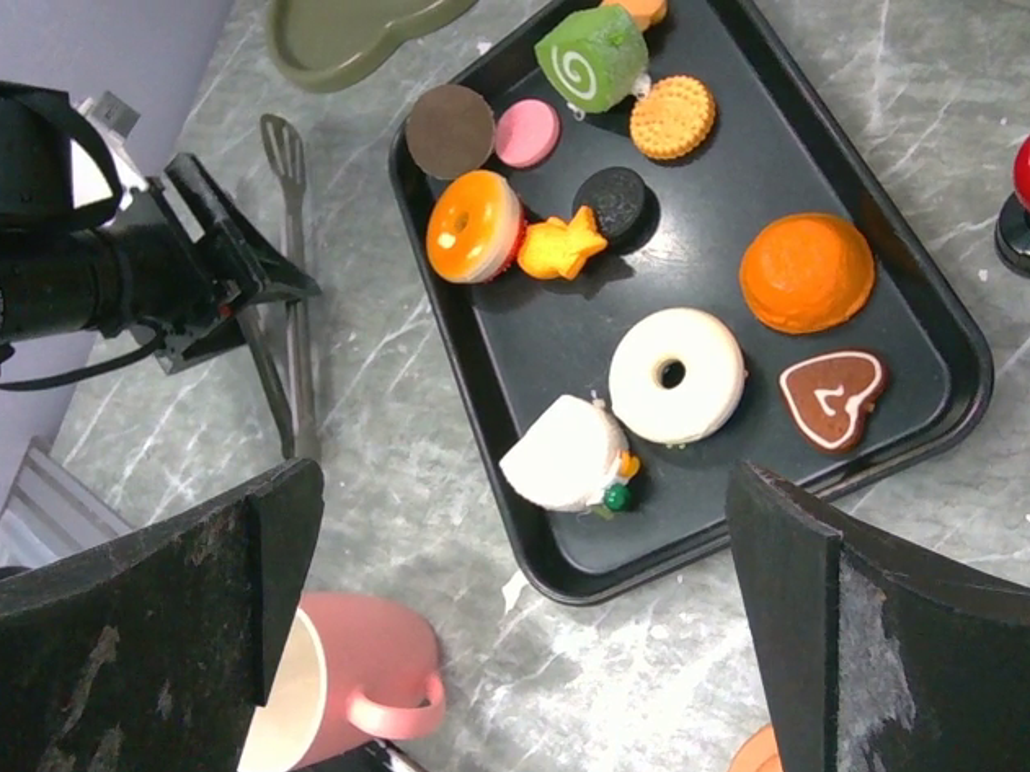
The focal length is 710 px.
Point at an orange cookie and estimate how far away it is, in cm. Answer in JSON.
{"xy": [673, 115], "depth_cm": 39.5}
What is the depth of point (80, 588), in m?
0.078
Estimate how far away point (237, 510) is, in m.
0.110
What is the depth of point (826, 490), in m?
0.307
